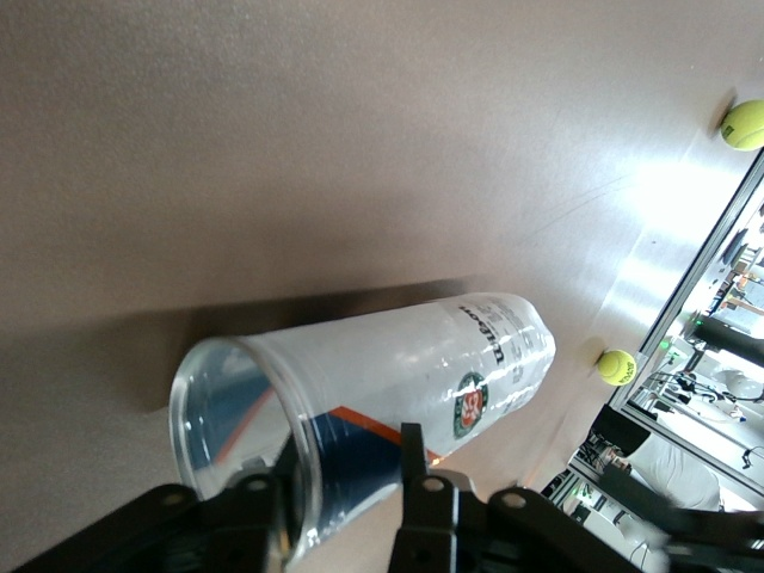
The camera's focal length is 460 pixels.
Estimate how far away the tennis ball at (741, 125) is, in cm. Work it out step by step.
Actual span ≈ 6.3 cm
Endpoints: (741, 104), (741, 149)
Span in pixels = 149 - 104 = 45 px
Depth = focal length * actual span / span in pixels = 460 * 6.3 / 45 = 64.4 cm
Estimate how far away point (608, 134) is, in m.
0.370
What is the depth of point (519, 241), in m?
0.342
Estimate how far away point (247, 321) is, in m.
0.183
